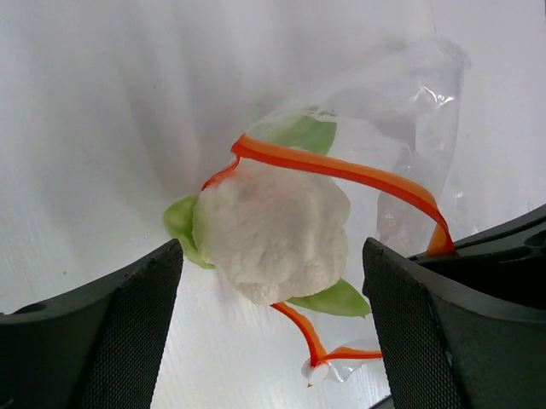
Pixel 146,200 is how far from the camera?
0.233 metres

Can you tell me which is farther away, pixel 182,299 or pixel 165,316?
pixel 182,299

How far back from the lens is pixel 392,379?
0.114 metres

Pixel 205,64 and pixel 392,379: distance?
0.228 metres

camera to pixel 205,64 distance pls
0.244 metres

